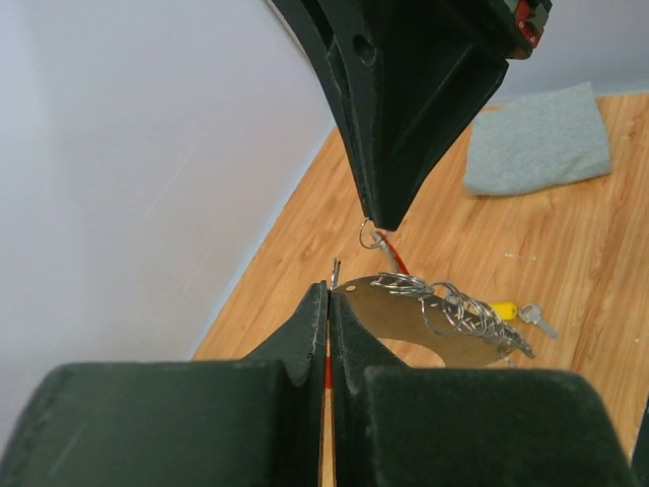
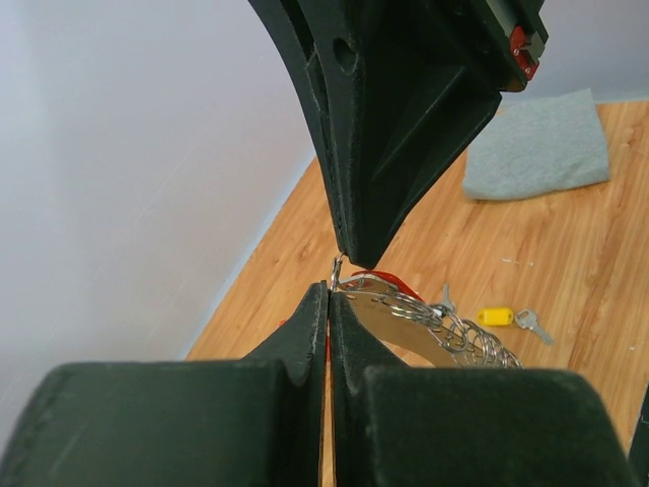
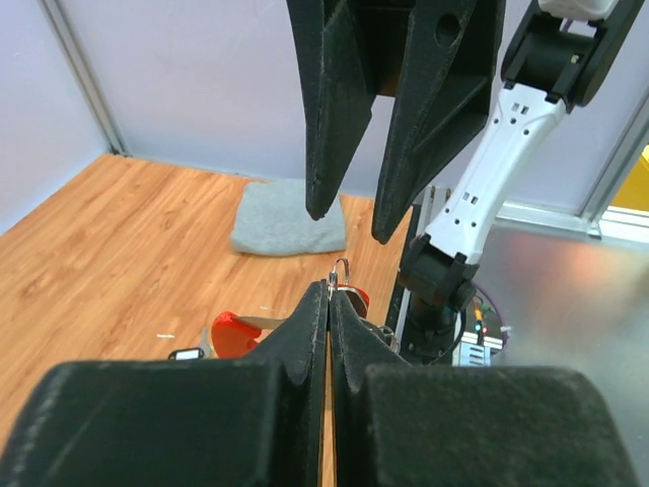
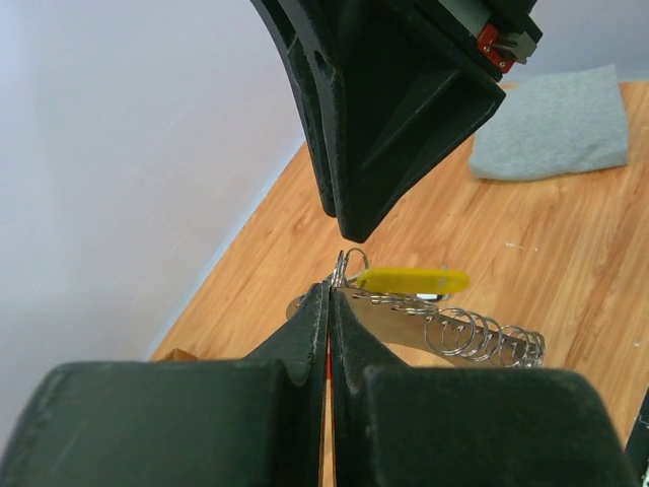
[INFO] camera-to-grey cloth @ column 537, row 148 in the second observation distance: 23.0 in
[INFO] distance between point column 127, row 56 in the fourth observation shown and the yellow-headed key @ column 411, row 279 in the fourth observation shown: 26.7 in
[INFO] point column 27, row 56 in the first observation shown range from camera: 22.5 in
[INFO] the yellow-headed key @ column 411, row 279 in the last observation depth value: 6.6 in
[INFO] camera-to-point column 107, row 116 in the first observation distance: 25.8 in
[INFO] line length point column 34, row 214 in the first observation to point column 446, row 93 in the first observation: 26.8 in
